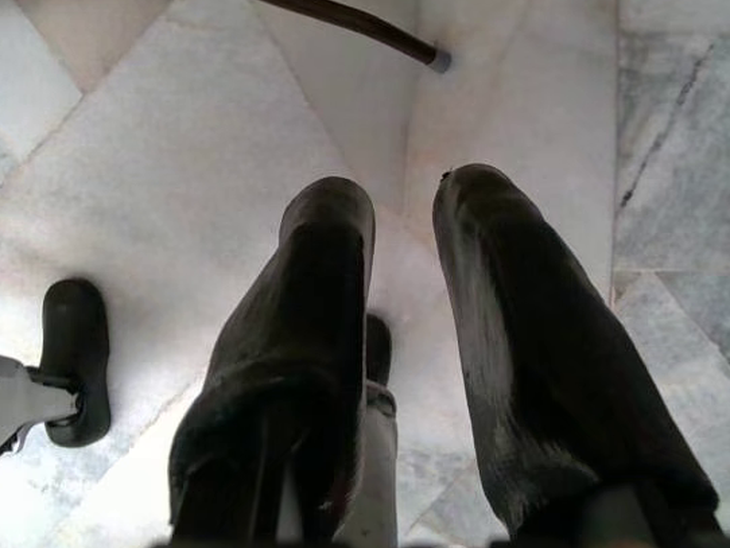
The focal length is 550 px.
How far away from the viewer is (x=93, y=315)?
63.8 cm

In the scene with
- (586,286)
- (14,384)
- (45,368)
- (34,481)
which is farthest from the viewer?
(34,481)

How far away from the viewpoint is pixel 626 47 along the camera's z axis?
0.64 meters

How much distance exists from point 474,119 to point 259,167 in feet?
0.88

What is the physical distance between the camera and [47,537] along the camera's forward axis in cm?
68.4

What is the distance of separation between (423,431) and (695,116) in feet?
1.70

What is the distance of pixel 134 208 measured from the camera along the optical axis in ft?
2.15

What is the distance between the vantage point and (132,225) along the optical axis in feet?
2.15

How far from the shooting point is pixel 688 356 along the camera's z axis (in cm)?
64.9

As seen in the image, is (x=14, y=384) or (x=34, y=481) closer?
(x=14, y=384)

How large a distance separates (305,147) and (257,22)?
0.535 ft

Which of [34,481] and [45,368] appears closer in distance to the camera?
[45,368]

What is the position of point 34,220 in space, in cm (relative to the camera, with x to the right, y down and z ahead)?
(-40.0, -6.6, 66.1)

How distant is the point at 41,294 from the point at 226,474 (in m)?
0.69

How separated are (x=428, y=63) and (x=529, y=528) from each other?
0.60 meters

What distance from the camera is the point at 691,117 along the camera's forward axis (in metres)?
0.64

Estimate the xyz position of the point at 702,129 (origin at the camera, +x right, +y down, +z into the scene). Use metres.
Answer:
(0.423, -0.181, 0.644)

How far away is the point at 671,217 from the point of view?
0.65 meters

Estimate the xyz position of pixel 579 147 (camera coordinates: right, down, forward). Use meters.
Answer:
(0.266, -0.157, 0.645)

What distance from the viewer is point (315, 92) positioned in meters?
0.64

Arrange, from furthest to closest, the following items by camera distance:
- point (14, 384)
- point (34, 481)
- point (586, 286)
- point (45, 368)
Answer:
1. point (34, 481)
2. point (45, 368)
3. point (14, 384)
4. point (586, 286)
